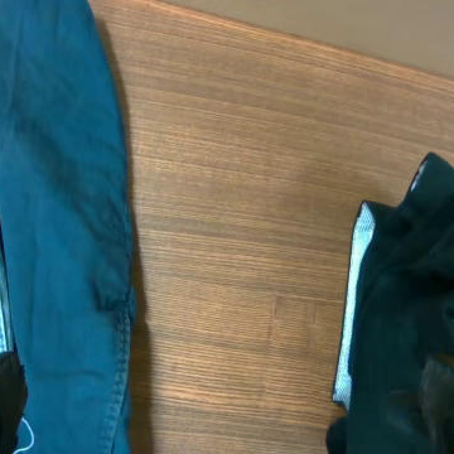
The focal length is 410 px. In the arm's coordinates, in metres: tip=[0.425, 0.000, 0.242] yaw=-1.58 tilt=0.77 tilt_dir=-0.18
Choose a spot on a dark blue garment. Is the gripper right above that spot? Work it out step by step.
Dark blue garment: pixel (44, 109)
Where the gripper would land: (174, 358)
Offset right in the picture ≈ -0.116 m
Offset up in the picture ≈ 0.192 m
Picture right, in the arm's axes = (cos(yaw), sin(yaw)) = (cos(-1.58), sin(-1.58)) = (-0.009, -1.000)
Picture up, in the arm's axes = (-sin(yaw), cos(yaw)) = (1.000, -0.009)
Move = offset right × picture right + offset up × picture up = -0.116 × (-0.009, -1.000) + 0.192 × (1.000, -0.009) = (0.193, 0.114) m
Target = tip + move = (0.425, 0.000) + (0.193, 0.114) = (0.618, 0.114) m
Length of the move = √(0.193² + 0.114²) = 0.224 m
Lined up (within 0.02 m)? 0.224 ≥ 0.02, so no
